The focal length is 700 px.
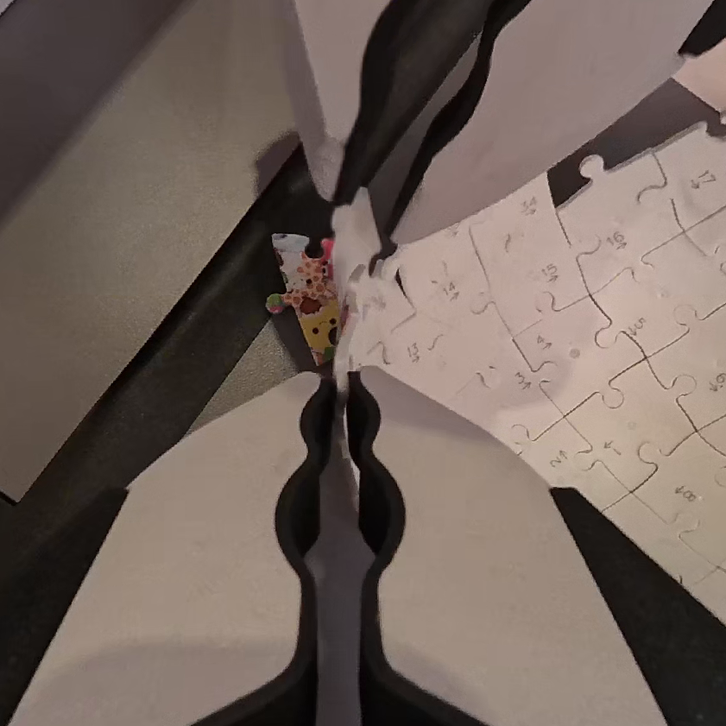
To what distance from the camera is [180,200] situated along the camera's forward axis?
203mm

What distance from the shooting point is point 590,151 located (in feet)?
0.742

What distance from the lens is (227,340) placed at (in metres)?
0.197

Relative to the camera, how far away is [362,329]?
0.517ft

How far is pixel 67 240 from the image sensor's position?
196 mm

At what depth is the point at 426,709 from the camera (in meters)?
0.064

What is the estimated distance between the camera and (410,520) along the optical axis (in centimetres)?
8.8

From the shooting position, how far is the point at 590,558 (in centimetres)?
8.3

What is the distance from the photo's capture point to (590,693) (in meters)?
0.066
